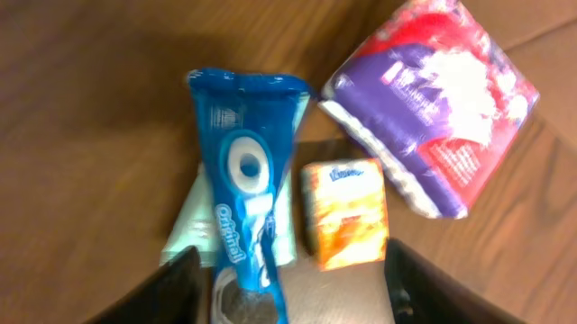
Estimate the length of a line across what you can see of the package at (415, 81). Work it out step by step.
Actual size ≈ 12.9 cm
Opposite edges: (372, 34), (494, 169)
Apparent size = sqrt((494 - 372)^2 + (169 - 34)^2) = 182 px
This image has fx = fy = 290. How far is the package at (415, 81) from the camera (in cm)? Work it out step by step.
Depth = focal length * actual size / apparent size = 290 * 12.9 / 182 = 20.6 cm
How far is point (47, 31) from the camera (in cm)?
19.4
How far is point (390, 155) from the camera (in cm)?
20.6
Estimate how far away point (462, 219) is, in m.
0.266
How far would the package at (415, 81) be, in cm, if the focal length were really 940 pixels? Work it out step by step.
Depth = focal length * actual size / apparent size = 940 * 12.9 / 182 = 66.6 cm
